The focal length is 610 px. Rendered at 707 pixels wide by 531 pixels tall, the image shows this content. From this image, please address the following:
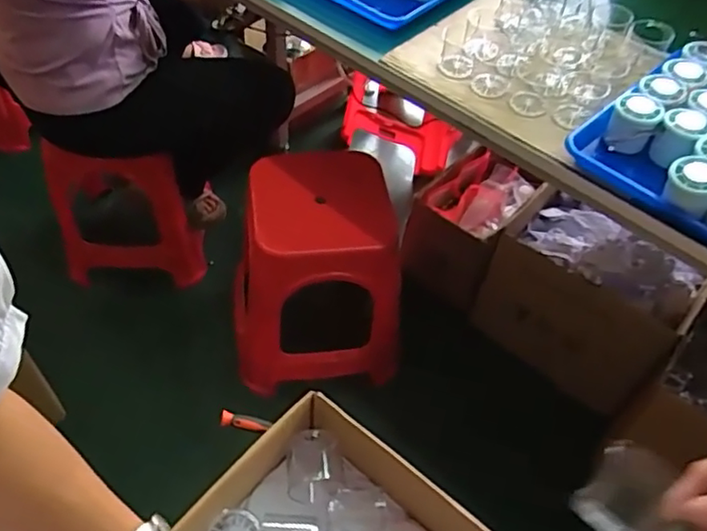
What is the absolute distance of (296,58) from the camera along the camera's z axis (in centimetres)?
177.9

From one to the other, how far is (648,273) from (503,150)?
57.4 centimetres

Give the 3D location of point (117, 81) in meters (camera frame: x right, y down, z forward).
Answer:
(-0.438, -0.341, 1.069)

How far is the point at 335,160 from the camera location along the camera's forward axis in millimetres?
1240

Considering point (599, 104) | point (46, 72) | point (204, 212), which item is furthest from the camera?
point (204, 212)

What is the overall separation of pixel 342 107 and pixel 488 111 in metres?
1.190

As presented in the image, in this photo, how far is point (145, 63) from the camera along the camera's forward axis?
109.8 centimetres

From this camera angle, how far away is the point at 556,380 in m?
1.447

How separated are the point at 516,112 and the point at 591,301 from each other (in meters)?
0.557

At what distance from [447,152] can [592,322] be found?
2.148 feet

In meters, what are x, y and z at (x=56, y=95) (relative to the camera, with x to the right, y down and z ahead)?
(-0.543, -0.312, 1.044)

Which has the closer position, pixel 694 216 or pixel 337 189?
pixel 694 216

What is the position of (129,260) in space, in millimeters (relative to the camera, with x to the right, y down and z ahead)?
(-564, -14, 1469)

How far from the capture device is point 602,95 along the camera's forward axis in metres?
0.835

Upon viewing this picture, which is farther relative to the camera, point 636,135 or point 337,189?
point 337,189

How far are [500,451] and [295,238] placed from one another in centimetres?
80.4

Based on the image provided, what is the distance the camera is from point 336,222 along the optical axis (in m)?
1.141

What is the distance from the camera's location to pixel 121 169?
49.90 inches

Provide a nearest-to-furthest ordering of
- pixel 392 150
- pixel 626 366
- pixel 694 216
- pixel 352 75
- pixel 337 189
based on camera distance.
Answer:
pixel 694 216 < pixel 337 189 < pixel 626 366 < pixel 352 75 < pixel 392 150

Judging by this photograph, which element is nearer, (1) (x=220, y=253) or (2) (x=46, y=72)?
(2) (x=46, y=72)

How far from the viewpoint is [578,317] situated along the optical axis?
133.2 centimetres

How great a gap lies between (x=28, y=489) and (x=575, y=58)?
87.4 cm

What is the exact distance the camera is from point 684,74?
2.769 feet
